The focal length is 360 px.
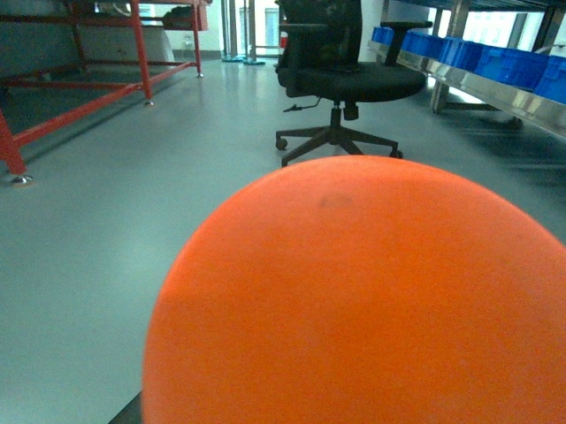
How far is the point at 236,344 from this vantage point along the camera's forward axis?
0.069 meters

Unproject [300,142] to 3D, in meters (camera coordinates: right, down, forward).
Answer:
(0.061, -0.434, 2.016)

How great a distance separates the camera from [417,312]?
0.068 m

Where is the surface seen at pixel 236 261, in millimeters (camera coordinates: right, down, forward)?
(-11, 9, 77)

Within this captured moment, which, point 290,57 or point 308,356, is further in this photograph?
point 290,57

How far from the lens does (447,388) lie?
6.3 cm

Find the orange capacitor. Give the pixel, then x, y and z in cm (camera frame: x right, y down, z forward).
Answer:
[363,299], at (1.4, 1.6, 7.0)

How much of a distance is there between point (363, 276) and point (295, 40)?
144.8cm

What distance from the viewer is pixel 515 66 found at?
160.8 cm

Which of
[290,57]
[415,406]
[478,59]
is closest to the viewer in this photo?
[415,406]

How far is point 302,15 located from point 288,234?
167.0cm

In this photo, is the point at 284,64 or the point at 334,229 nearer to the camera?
the point at 334,229

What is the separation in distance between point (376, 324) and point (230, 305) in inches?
1.14

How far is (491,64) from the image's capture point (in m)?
1.752

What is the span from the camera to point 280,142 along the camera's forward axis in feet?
6.208

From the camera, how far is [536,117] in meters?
1.398

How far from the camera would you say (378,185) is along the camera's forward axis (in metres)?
0.085

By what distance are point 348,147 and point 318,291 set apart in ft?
5.317
